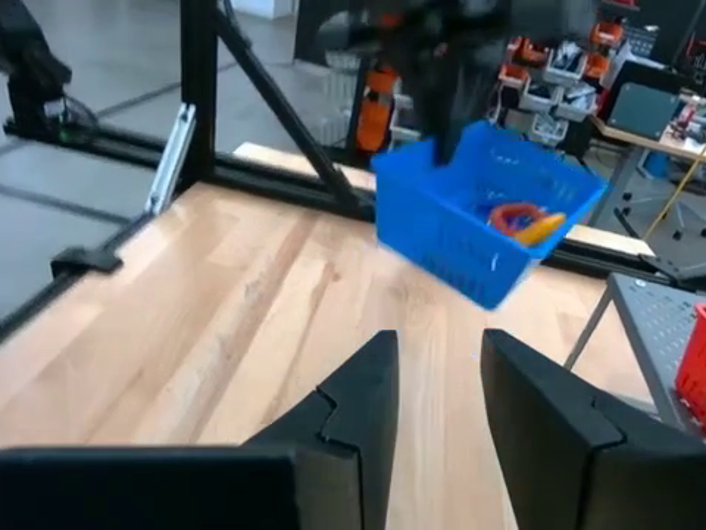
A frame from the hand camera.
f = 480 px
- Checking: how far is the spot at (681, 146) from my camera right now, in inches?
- 75.0 inches
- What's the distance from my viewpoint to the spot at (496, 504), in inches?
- 14.0 inches
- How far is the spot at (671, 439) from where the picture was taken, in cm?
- 5.7 centimeters
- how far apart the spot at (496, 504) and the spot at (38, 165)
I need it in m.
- 2.651 meters
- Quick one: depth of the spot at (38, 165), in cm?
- 237.0 centimeters
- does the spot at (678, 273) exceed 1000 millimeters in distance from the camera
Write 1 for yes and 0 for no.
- 0
